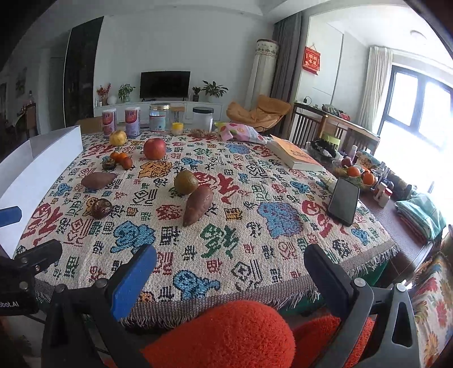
Edge to edge, the sweet potato at <200, 199> spans 4 cm.
Between the apple at <155, 148> and the phone at <342, 207>, the more distant from the lens is the apple.
